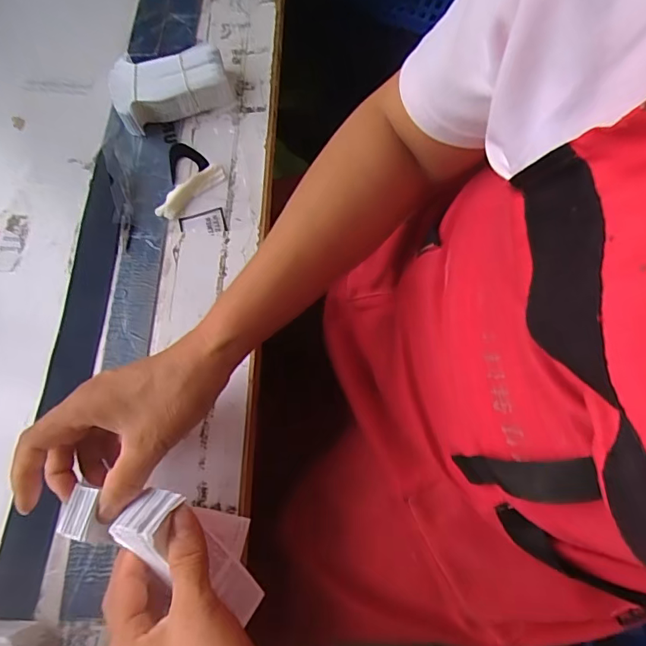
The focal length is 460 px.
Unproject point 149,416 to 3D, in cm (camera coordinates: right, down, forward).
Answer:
(-10.7, 5.8, 28.6)

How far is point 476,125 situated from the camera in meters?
0.286

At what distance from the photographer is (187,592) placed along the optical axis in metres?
0.253

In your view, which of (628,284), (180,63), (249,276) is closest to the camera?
(628,284)

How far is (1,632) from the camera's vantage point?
31.2 centimetres

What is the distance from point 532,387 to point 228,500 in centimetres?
23.7

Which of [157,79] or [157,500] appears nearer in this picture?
[157,500]

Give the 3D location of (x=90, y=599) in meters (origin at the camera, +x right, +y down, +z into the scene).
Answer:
(-0.170, 0.203, 0.339)

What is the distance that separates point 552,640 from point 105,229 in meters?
0.512

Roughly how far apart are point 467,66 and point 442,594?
1.193ft

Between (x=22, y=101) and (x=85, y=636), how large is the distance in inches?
19.66

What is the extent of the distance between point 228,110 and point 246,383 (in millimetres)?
282

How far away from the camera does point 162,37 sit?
0.513 m

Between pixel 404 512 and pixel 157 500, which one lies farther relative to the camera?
pixel 404 512

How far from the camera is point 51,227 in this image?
1.440 feet

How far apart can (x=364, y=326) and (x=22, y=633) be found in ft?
1.140

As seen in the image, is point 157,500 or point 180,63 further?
point 180,63

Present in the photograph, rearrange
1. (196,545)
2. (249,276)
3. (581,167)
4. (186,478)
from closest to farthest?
(581,167)
(196,545)
(249,276)
(186,478)

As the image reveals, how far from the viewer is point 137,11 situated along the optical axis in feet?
1.740

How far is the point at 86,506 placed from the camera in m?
0.293

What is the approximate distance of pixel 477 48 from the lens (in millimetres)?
252

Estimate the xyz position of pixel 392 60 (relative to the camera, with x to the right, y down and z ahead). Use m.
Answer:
(0.123, -0.468, 0.823)

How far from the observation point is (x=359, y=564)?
0.366 meters
